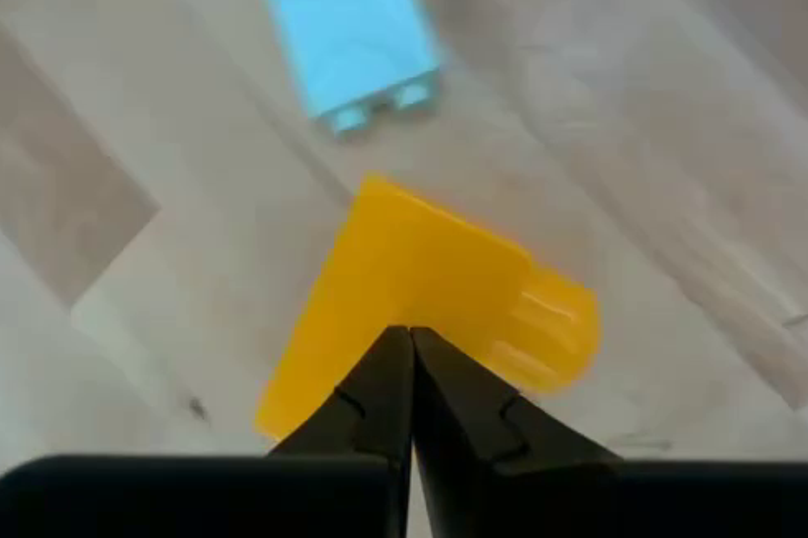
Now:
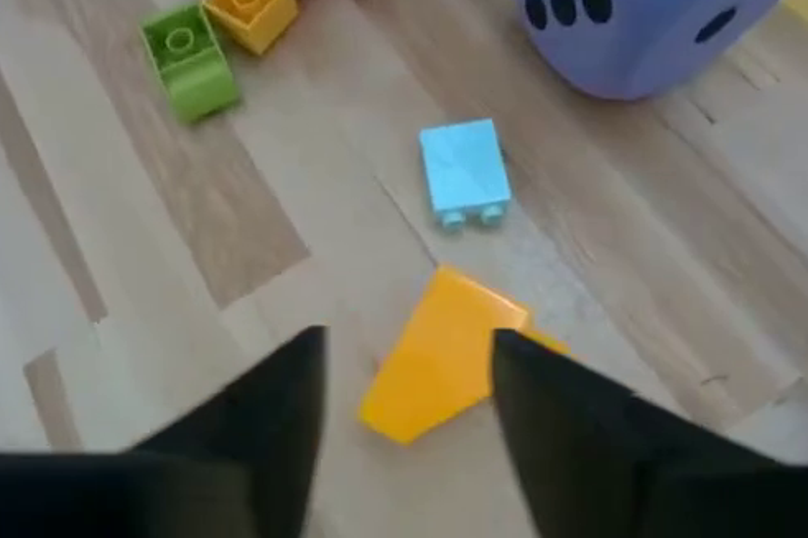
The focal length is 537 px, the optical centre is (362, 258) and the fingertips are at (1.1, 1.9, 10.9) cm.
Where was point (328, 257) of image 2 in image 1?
[182, 209]
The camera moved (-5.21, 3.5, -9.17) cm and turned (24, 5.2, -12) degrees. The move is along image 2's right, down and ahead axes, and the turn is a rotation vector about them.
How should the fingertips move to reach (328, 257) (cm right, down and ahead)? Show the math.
Match in image 1: (182, 209)
Lens distortion: small
Corrected for the turn = (182, 209) rotated by (-24, -5.2, 12) degrees = (108, 395)
Disparity in x = 108 - 328 = -220 px
Pixels from centre = 108 - 362 = -254 px
Depth = (focal length * move right - pixels from centre * move ahead) / disparity = (537 * (-5.21) - (-254) * (-9.17)) / (-220) = (-2797.77 - 2329.18) / (-220) = -5126.95 / (-220) = 23.3 cm
Right of the camera = (x - centre x) * depth / focal length = (328 - 362) * 23.3 / 537 = -1.5 cm
Down from the camera = (y - centre y) * depth / focal length = (257 - 258) * 23.3 / 537 = 0.0 cm
From the fingertips = (right, down, depth) - fingertips = (-1.5, 0.0, 23.3) - (1.1, 1.9, 10.9) = (-2.6, -1.9, 12.4) cm
Between the fingers? no
